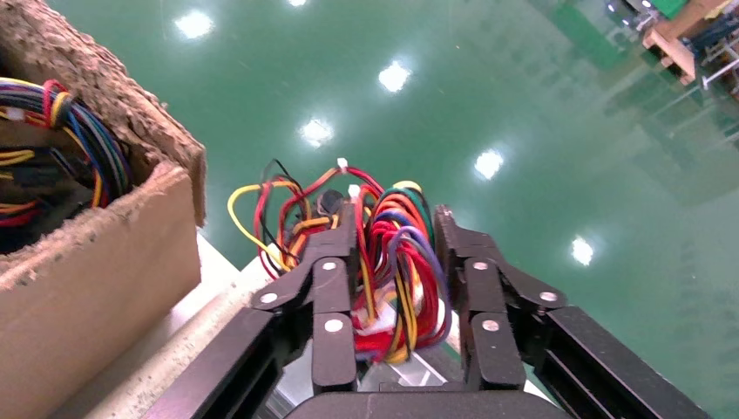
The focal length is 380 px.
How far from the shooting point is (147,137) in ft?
0.69

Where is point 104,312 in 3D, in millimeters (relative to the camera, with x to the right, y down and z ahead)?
(-151, 56, 212)

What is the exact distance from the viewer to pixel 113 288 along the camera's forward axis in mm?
206

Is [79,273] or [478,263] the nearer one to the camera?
[478,263]

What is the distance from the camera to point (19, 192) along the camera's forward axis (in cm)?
21.0

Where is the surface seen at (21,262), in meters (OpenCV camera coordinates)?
(-0.142, 0.020, 0.152)

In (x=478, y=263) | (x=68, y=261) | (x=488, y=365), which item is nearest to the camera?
(x=488, y=365)

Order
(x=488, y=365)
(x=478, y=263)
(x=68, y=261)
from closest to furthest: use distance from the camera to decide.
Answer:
1. (x=488, y=365)
2. (x=478, y=263)
3. (x=68, y=261)

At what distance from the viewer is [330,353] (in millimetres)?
85

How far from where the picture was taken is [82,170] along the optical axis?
0.695ft

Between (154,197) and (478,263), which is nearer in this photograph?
(478,263)

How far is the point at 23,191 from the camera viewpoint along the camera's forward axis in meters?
0.21

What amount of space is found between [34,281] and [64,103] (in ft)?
0.26

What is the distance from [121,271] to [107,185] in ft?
0.15

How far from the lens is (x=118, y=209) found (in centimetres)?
17.8

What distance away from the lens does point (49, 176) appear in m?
0.21

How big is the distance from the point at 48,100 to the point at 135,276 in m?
0.10

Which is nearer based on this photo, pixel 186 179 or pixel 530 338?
pixel 530 338

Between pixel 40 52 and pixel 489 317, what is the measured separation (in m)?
0.27

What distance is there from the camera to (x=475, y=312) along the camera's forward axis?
0.10 metres

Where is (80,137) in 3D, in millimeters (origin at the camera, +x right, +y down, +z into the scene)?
(-136, -36, 176)

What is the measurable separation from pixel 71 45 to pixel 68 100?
65mm
